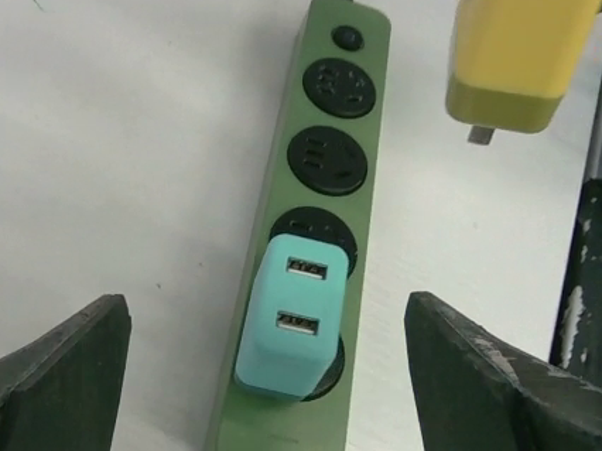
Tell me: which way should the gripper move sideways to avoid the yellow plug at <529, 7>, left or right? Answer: Left.
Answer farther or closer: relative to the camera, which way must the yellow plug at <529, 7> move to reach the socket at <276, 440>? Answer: Farther.
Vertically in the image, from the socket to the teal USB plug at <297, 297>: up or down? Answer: Up.
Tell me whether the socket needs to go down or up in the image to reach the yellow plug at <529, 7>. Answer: Up.
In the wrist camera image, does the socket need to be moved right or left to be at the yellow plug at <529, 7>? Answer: Right.
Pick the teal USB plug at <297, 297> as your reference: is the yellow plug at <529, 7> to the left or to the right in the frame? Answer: Right.
